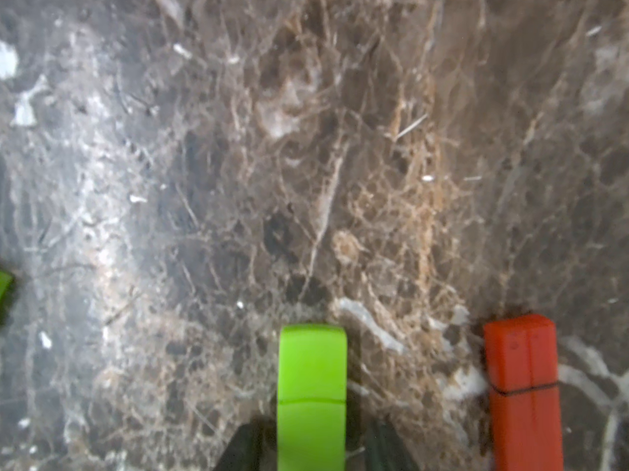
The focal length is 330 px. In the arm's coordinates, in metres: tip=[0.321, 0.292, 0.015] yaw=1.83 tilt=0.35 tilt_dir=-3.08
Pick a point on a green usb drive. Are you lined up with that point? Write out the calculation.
Green usb drive: pixel (311, 395)
Going straight down, the gripper lands at: (316, 440)
Gap right in the picture ≈ -0.002 m
Gap up in the picture ≈ 0.016 m
Picture right, in the arm's axes = (cos(yaw), sin(yaw)) = (cos(1.83), sin(1.83)) = (-0.256, 0.967)
Picture up, in the arm's axes = (-sin(yaw), cos(yaw)) = (-0.967, -0.256)
Move = gap right * picture right + gap up * picture up = -0.002 * (-0.256, 0.967) + 0.016 * (-0.967, -0.256) = (-0.015, -0.006) m
New position = tip + move = (0.321, 0.292) + (-0.015, -0.006) = (0.306, 0.286) m
Distance to move = sqrt((-0.015)^2 + (-0.006)^2) = 0.016 m
Lined up (within 0.02 m)? 0.016 < 0.02, so yes
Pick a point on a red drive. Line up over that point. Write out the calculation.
Red drive: pixel (519, 341)
Going straight down, the gripper lands at: (316, 440)
Gap right in the picture ≈ 0.054 m
Gap up in the picture ≈ 0.029 m
Picture right, in the arm's axes = (cos(yaw), sin(yaw)) = (cos(1.83), sin(1.83)) = (-0.256, 0.967)
Picture up, in the arm's axes = (-sin(yaw), cos(yaw)) = (-0.967, -0.256)
Move = gap right * picture right + gap up * picture up = 0.054 * (-0.256, 0.967) + 0.029 * (-0.967, -0.256) = (-0.042, 0.045) m
New position = tip + move = (0.321, 0.292) + (-0.042, 0.045) = (0.279, 0.337) m
Distance to move = sqrt((-0.042)^2 + 0.045^2) = 0.062 m
Already lined up (within 0.02 m)? 0.062 >= 0.02, so no
